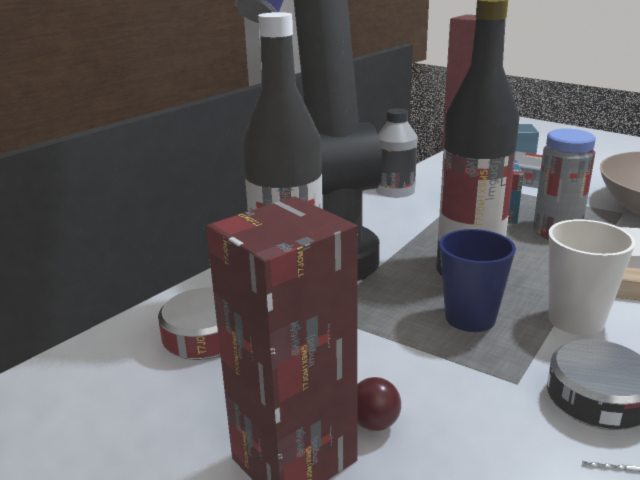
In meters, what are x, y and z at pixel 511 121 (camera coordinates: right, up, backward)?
(0.194, 0.120, -0.661)

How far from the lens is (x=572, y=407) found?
53.3 cm

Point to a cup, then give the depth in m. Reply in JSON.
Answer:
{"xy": [585, 273], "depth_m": 0.607}

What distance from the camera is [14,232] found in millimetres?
858

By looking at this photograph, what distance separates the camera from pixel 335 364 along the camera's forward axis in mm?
448

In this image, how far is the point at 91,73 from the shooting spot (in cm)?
372.2

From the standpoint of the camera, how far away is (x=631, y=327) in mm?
657

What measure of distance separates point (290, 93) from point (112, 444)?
33.9cm

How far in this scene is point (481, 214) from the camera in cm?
69.9

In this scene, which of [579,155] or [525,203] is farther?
[525,203]

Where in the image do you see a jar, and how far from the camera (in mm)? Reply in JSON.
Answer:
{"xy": [564, 178], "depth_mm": 787}

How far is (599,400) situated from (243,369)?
0.285 meters

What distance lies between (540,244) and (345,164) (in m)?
0.296

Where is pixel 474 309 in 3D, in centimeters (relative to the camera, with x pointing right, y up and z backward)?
(15.1, -6.8, -63.9)

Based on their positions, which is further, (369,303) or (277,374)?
(369,303)

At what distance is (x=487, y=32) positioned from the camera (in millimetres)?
638

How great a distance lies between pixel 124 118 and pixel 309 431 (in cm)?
379.8

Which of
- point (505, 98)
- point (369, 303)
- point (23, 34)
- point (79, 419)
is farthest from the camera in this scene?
point (23, 34)

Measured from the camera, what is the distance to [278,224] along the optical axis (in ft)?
1.370
